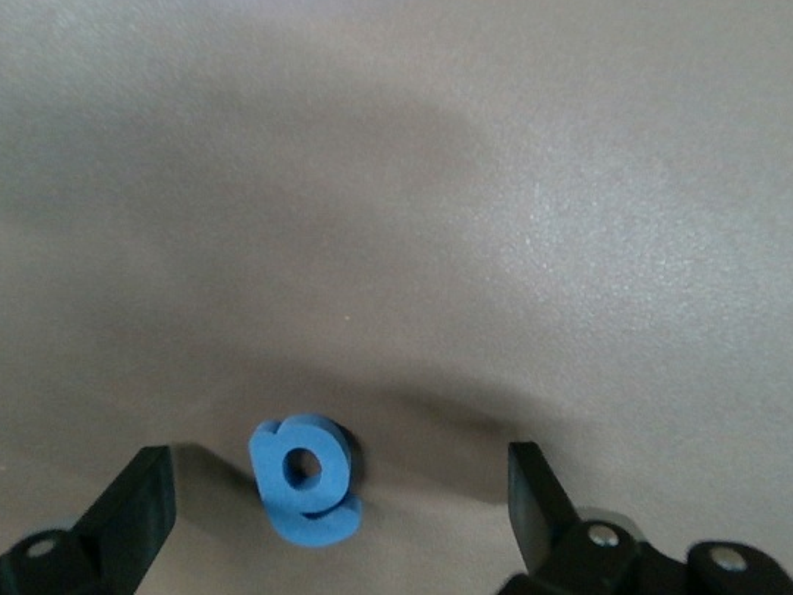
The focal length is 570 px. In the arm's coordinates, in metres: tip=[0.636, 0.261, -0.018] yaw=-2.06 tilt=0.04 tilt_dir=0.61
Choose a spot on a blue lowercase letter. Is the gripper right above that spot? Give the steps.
Blue lowercase letter: pixel (301, 479)
Spot straight below the gripper: (341, 451)
Gap right in the image ≈ -0.009 m
Gap up in the image ≈ 0.000 m
Image right, in the arm's axes = (cos(yaw), sin(yaw)) = (cos(-2.06), sin(-2.06)) = (-0.470, -0.883)
Image up, in the arm's axes = (-sin(yaw), cos(yaw)) = (0.883, -0.470)
Move = gap right × image right + gap up × image up = -0.009 × (-0.470, -0.883) + 0.000 × (0.883, -0.470) = (0.004, 0.008) m
Target = tip + move = (0.636, 0.261) + (0.004, 0.008) = (0.640, 0.269) m
Length of the move = √(0.004² + 0.008²) = 0.009 m
Lined up (within 0.02 m)? 0.009 < 0.02, so yes
